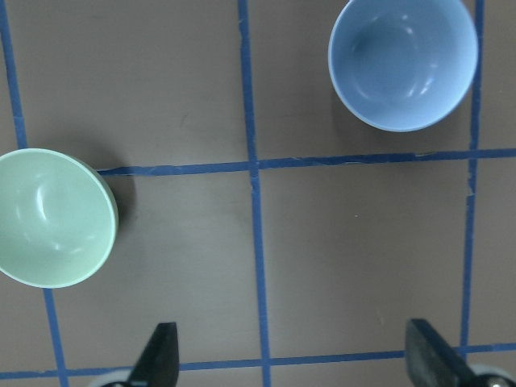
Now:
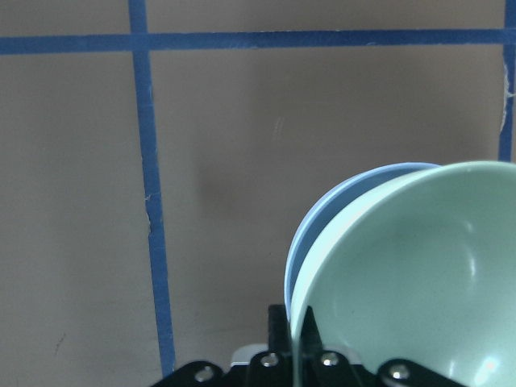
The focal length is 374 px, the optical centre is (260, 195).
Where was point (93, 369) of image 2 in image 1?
[204, 138]
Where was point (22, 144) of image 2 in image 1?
out of view
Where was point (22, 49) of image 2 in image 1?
out of view
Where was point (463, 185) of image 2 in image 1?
out of view
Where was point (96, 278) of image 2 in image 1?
[207, 75]
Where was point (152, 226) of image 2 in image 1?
[243, 41]
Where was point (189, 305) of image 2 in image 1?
[264, 96]
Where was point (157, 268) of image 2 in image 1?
[245, 70]
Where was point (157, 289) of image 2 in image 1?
[245, 84]
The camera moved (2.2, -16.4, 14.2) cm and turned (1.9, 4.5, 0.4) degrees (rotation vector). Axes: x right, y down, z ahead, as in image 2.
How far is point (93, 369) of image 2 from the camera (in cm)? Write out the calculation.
In image 1: (204, 138)
Lens distortion: small
Without the rotation = (204, 138) rotated by (-1.9, -4.5, -0.4) degrees = (174, 150)
Disparity in y = 150 - 369 = -219 px
Pixels from centre = 150 - 195 = -45 px
Depth = (focal length * move down - pixels from centre * move ahead) / disparity = (374 * (-16.4) - (-45) * 14.2) / (-219) = (-6133.6 - (-639)) / (-219) = -5494.6 / (-219) = 25.1 cm
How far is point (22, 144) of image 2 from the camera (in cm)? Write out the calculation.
In image 1: out of view, so can't triangulate
Depth by eye ~ 22.4 cm
